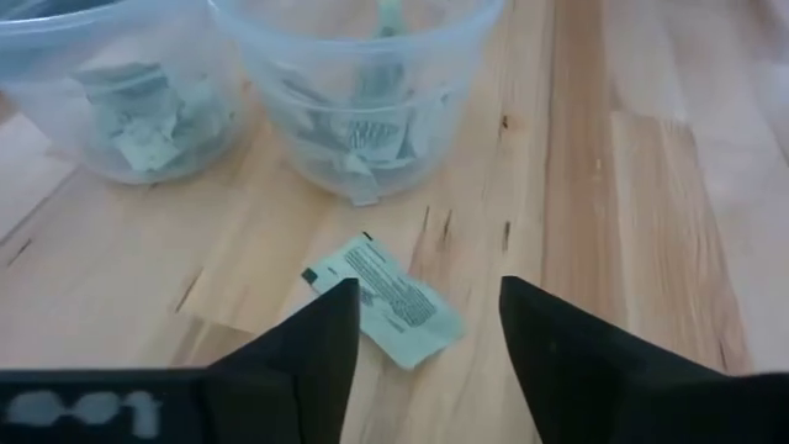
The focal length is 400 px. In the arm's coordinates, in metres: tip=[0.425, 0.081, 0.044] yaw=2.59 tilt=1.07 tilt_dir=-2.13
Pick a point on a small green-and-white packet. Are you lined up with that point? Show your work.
Small green-and-white packet: at (388, 300)
Where the gripper would land if it went straight down: (423, 360)
Error right in the image ~ -0.012 m
Error up in the image ~ 0.024 m
Image right, in the arm's axes = (cos(yaw), sin(yaw)) = (cos(2.59), sin(2.59)) = (-0.852, 0.524)
Image up, in the arm's axes = (-sin(yaw), cos(yaw)) = (-0.524, -0.852)
Move = error right * image right + error up * image up = -0.012 * (-0.852, 0.524) + 0.024 * (-0.524, -0.852) = (-0.002, -0.027) m
Target = tip + move = (0.425, 0.081) + (-0.002, -0.027) = (0.423, 0.054) m
Distance to move = sqrt((-0.002)**2 + (-0.027)**2) = 0.027 m
Lined up (within 0.02 m)? 0.027 >= 0.02, so no
